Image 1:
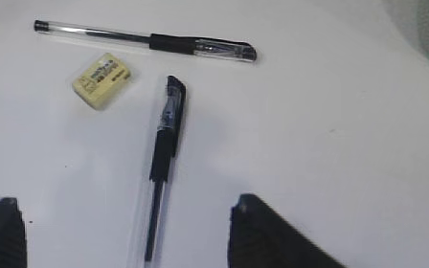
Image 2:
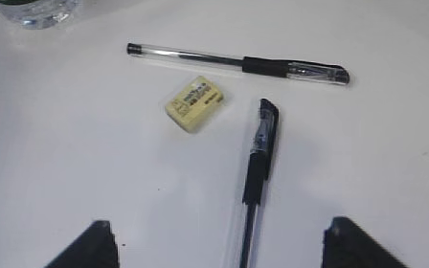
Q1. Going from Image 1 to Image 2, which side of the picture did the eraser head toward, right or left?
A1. Right

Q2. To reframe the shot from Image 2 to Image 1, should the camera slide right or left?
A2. Right

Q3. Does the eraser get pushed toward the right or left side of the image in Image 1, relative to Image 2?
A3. Left

